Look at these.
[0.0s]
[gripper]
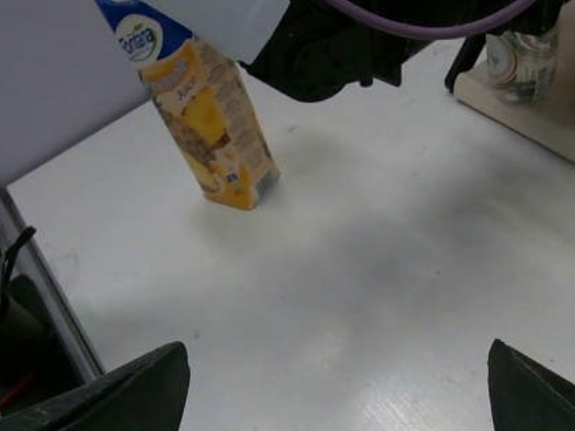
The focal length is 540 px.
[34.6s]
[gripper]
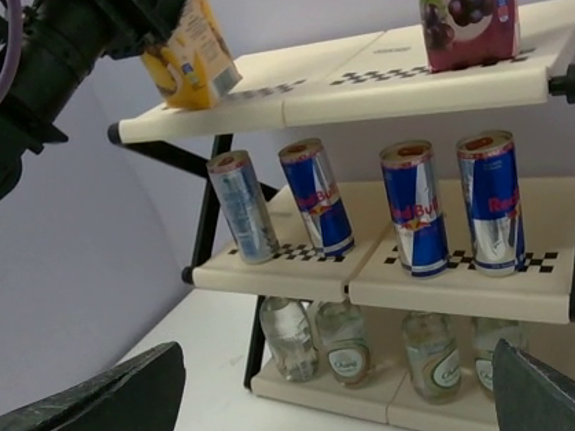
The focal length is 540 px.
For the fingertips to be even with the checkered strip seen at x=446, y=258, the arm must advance 11.9 inches.
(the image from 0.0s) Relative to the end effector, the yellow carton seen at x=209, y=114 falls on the left.
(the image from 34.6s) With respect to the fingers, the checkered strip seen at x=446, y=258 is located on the right.
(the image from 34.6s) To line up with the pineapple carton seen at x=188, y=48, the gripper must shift left.
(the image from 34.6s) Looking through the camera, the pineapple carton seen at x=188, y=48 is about 19.5 inches away.
